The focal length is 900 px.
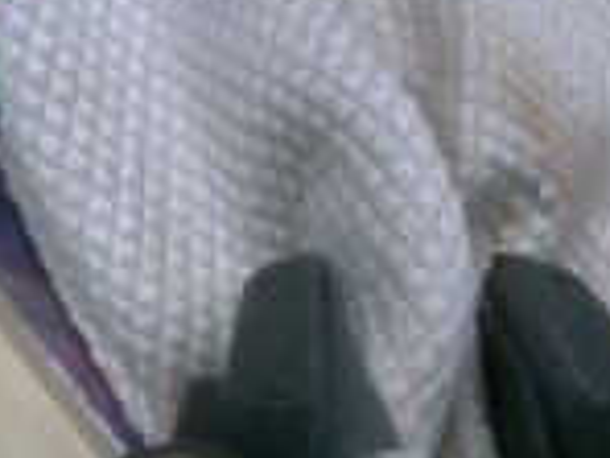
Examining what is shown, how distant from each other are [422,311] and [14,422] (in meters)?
0.066

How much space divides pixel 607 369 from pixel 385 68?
1.43 inches

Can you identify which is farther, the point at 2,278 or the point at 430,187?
the point at 2,278

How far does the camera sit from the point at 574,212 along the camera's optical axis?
95 millimetres

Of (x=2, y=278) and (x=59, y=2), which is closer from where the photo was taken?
(x=59, y=2)

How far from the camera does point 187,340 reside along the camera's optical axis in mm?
89

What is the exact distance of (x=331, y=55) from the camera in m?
0.088

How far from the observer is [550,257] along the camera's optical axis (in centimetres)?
9.2

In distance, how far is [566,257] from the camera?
94 mm

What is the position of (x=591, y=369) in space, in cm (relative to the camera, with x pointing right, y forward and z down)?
(2.3, 7.1, 1.1)

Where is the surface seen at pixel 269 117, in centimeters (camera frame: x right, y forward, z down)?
(-0.3, 9.0, -1.1)

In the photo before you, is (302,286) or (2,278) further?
(2,278)

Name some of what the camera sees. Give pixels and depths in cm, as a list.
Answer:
- cream cloth [381, 109]: 8.5 cm

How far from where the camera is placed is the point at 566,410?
0.230ft

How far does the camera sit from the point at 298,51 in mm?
89

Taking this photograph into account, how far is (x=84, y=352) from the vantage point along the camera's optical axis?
115 millimetres

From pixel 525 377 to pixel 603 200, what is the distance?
29mm
